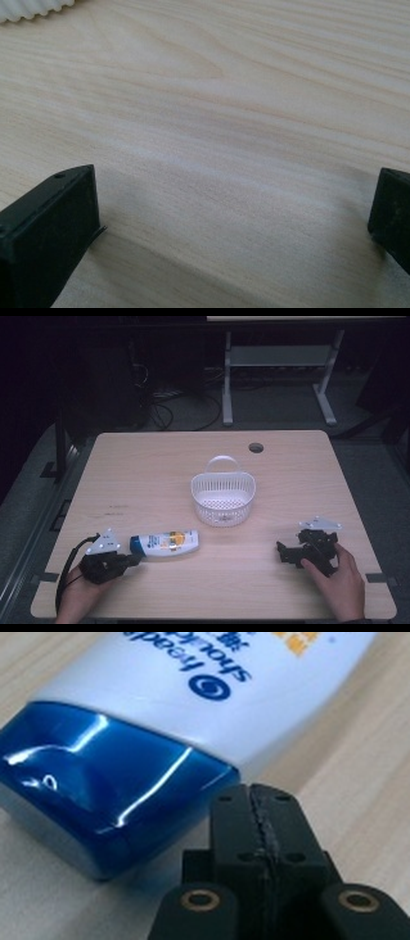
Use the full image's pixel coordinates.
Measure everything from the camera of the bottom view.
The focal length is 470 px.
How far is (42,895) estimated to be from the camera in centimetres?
12.3

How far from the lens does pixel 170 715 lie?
11.1 cm

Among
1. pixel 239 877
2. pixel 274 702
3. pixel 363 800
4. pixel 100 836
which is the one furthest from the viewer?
pixel 363 800

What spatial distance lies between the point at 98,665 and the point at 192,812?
43mm

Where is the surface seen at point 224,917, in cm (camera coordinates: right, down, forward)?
(0.3, 1.9, 6.7)

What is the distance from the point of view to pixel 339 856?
0.135 metres

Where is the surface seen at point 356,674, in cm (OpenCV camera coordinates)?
(5.5, -4.0, 17.1)

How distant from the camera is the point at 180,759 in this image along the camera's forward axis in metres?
0.109

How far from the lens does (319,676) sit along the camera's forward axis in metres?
0.135

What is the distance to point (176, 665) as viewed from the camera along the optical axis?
0.385 ft

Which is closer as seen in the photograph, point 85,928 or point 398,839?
point 85,928

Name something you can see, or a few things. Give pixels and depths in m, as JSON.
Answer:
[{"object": "blue cap", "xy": [98, 780], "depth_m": 0.103}]

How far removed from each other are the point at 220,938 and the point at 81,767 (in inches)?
2.20

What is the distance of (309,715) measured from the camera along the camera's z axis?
0.132 m

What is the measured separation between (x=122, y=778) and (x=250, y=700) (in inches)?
1.55

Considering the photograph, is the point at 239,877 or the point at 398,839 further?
the point at 398,839

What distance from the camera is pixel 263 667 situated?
0.125m

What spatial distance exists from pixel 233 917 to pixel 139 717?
58 mm
